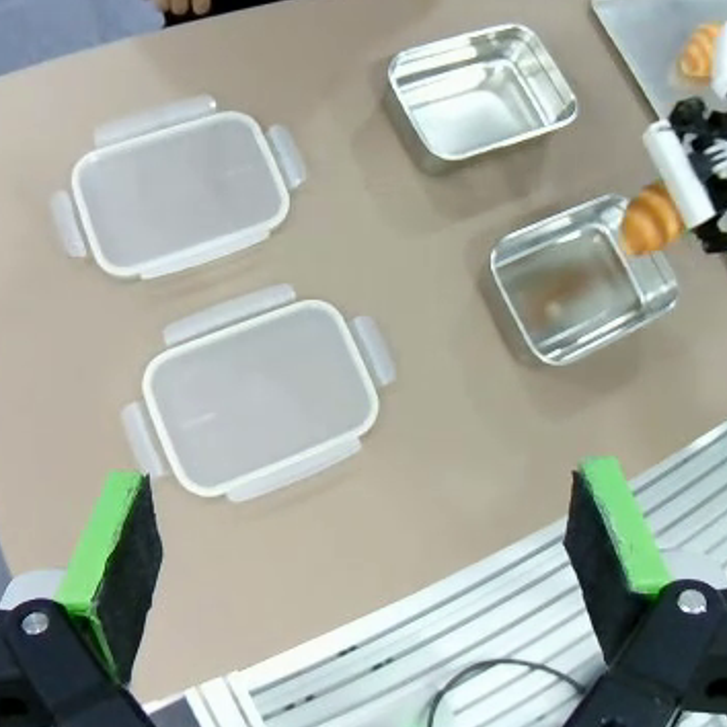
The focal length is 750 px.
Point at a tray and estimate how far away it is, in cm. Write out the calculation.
Location: (479, 93)
Endpoints: (458, 38), (498, 148)
Span in the image = √((498 - 458)² + (148 - 38)²) = 117 px
Real span ≈ 12.2 cm
Depth = focal length × real span / span in the image = 750 × 12.2 / 117 = 78.2 cm
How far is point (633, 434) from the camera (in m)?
0.694
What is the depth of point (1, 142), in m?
0.650
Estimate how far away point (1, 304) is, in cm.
60.5
